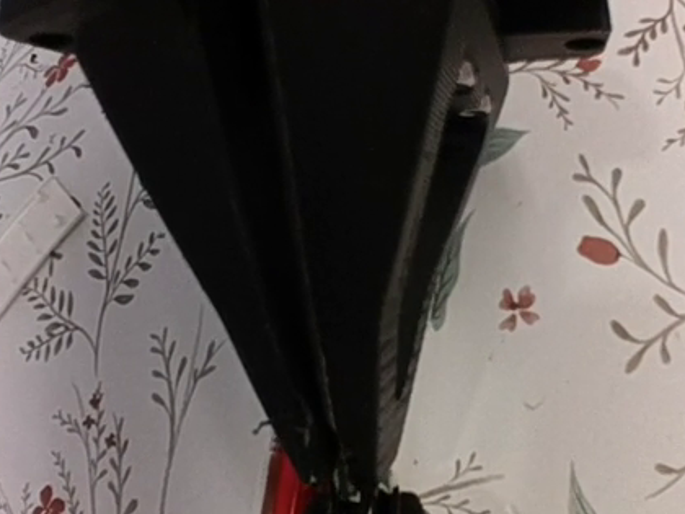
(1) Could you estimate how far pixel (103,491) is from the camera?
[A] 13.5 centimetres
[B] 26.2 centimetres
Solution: A
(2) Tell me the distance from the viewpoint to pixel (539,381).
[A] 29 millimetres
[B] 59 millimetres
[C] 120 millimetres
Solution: C
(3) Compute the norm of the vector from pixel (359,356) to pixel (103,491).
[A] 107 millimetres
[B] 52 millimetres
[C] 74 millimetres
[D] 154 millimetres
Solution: A
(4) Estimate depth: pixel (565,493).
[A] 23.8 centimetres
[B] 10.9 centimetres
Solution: B
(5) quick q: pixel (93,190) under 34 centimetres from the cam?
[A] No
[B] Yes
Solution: B
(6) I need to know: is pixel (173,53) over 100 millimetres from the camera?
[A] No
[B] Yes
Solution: A
